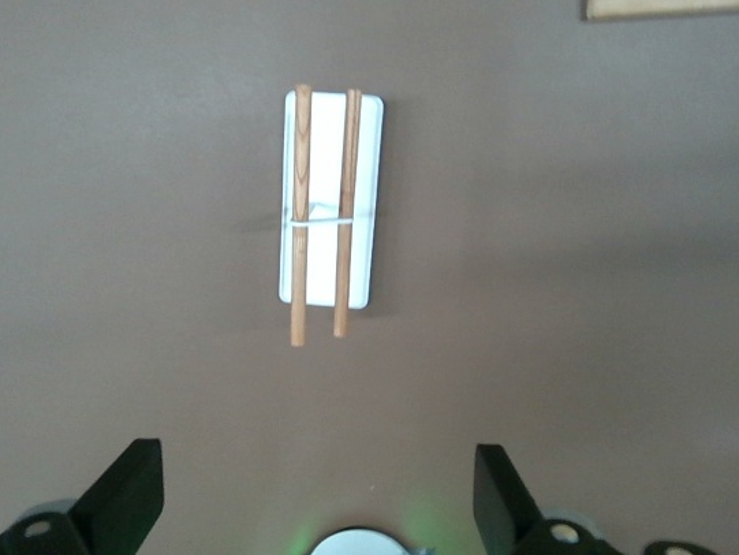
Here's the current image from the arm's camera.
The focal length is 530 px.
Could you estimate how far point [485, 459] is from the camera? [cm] 14.2 centimeters
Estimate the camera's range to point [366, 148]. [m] 0.573 meters
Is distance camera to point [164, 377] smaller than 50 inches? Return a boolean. true
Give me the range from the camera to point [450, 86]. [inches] 22.4 inches
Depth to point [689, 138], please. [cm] 57.8 centimeters
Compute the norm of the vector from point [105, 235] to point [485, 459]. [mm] 600 millimeters
